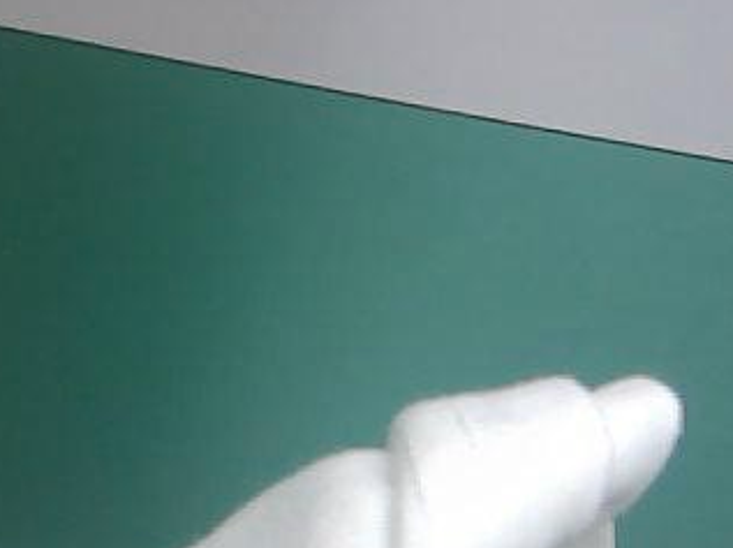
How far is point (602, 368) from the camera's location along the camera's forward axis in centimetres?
51.7

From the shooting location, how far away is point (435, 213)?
0.563 m

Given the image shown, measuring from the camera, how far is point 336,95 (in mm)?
602

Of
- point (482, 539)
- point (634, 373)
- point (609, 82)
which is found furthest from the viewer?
point (609, 82)

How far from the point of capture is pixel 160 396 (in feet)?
1.644

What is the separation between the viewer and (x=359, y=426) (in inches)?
19.54

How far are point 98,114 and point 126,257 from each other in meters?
0.090

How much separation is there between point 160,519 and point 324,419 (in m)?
0.081

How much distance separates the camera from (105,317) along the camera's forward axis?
52.3 cm

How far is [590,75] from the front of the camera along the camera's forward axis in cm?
140.0

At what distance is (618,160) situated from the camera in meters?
0.585

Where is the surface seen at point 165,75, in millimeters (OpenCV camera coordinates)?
(-105, -103, 605)

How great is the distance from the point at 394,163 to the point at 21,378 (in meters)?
0.208

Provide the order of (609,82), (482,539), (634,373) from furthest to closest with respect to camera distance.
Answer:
(609,82) > (634,373) > (482,539)

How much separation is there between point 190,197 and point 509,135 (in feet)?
0.545

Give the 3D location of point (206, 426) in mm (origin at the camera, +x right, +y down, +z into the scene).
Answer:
(-69, 66, 494)

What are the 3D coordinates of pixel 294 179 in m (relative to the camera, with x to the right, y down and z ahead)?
(-0.036, -0.047, 0.571)

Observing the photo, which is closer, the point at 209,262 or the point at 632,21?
the point at 209,262

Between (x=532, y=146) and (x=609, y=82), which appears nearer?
(x=532, y=146)

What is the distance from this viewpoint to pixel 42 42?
613 millimetres

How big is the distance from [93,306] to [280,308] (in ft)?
0.280

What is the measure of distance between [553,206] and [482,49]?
876mm
